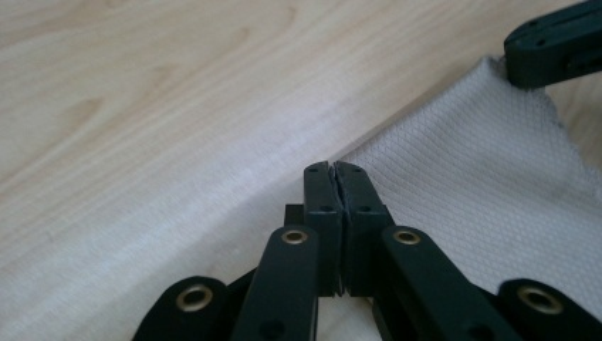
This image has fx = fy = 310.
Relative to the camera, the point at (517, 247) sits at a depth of 0.12 m.
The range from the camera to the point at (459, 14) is 0.20 m.
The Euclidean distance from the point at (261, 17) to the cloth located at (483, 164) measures 0.14 m.
